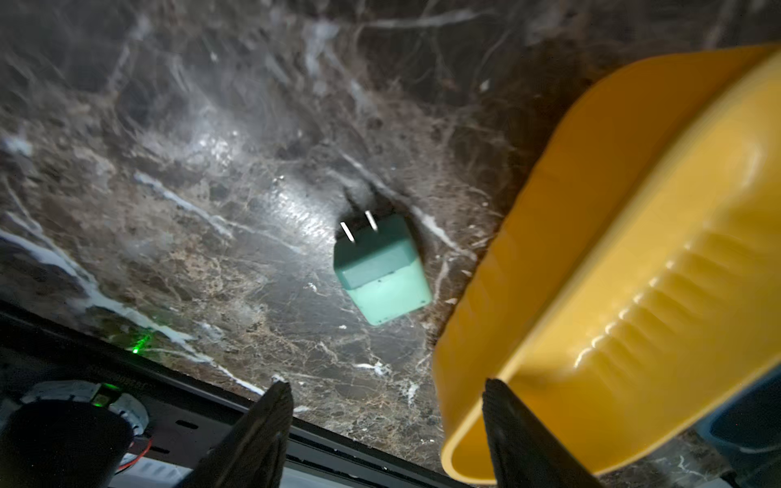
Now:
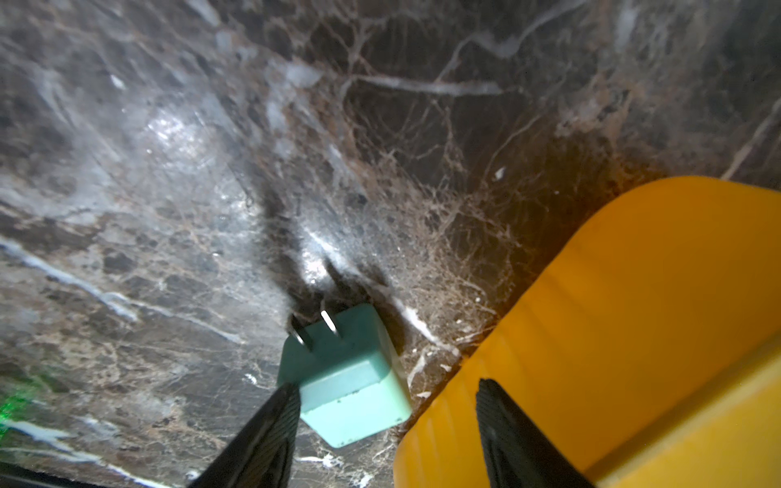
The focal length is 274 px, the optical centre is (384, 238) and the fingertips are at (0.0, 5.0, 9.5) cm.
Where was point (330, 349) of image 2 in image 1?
[371, 241]
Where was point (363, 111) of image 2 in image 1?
[372, 50]
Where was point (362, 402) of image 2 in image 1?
[397, 282]
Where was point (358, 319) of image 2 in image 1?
[388, 222]
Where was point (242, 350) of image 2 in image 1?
[304, 261]
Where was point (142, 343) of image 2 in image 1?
[236, 257]
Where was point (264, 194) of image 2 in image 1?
[309, 126]
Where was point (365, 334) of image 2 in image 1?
[396, 229]
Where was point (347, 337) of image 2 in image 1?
[383, 232]
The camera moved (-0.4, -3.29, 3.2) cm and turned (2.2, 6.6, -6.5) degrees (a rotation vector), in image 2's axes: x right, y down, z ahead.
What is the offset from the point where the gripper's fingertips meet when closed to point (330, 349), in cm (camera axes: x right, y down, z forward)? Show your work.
In image 1: (371, 241)
Lens distortion: small
Corrected for the turn = (371, 241) rotated by (-2.2, -6.6, 6.5) degrees = (338, 248)
Disparity in y = 248 - 349 = -101 px
Pixels from centre = 248 - 238 = 10 px
Depth = (focal length * move down - pixels from centre * move ahead) / disparity = (274 * (-3.29) - 10 * 3.2) / (-101) = (-901.46 - 32) / (-101) = -933.46 / (-101) = 9.2 cm
Right of the camera ~ -1.8 cm
Down from the camera ~ 3.5 cm
From the fingertips = (right, down, depth) - fingertips = (-1.8, 3.5, 9.2) - (0.0, 5.0, 9.5) = (-1.8, -1.5, -0.3) cm
If I closed now, would that point be between the fingertips? maybe
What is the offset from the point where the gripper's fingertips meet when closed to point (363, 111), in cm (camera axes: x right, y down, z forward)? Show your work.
In image 1: (372, 50)
Lens distortion: small, but non-square pixels can throw off triangulation
Depth ~ 8.0 cm
Right of the camera ~ -0.6 cm
Down from the camera ~ -3.5 cm
From the fingertips = (right, down, depth) - fingertips = (-0.6, -3.5, 8.0) - (0.0, 5.0, 9.5) = (-0.6, -8.5, -1.5) cm
If I closed now, would that point be between the fingertips? no
